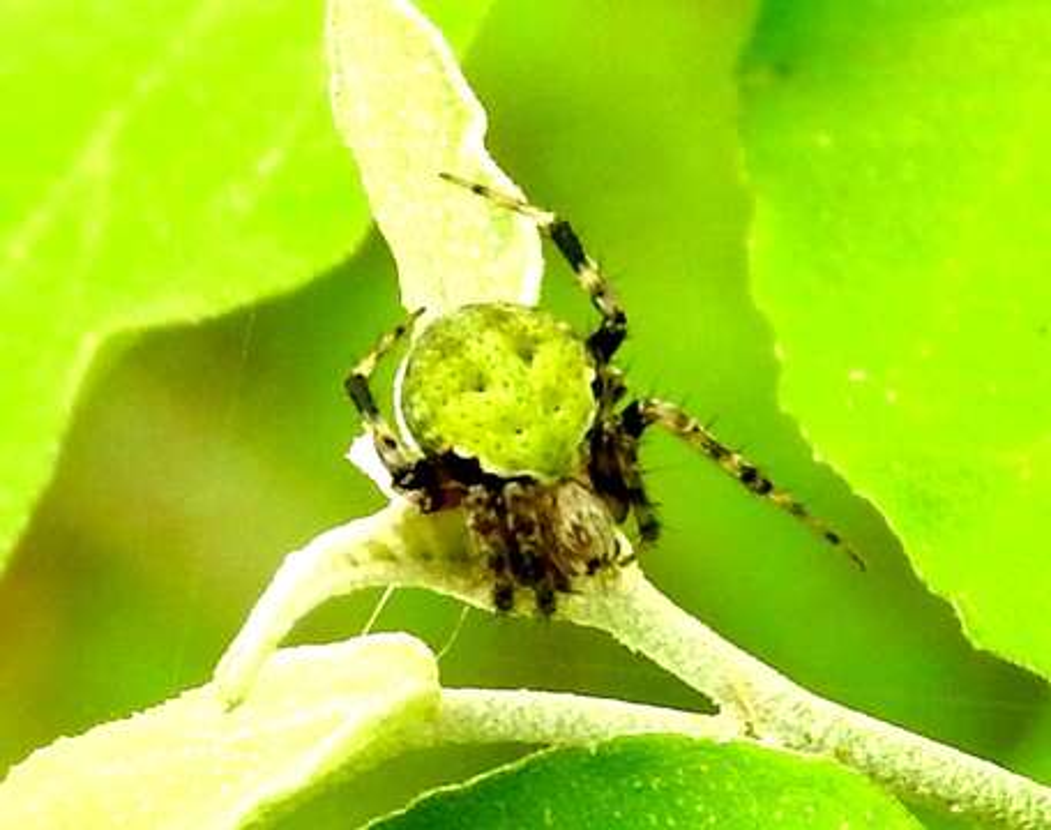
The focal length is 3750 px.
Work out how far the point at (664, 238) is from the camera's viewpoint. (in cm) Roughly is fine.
15 cm
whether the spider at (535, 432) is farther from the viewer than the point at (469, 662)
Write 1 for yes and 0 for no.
0
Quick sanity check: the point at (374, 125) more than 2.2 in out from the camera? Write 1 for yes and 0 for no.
1
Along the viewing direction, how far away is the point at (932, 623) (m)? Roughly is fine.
0.14 m
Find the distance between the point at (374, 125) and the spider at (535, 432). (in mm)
13 mm
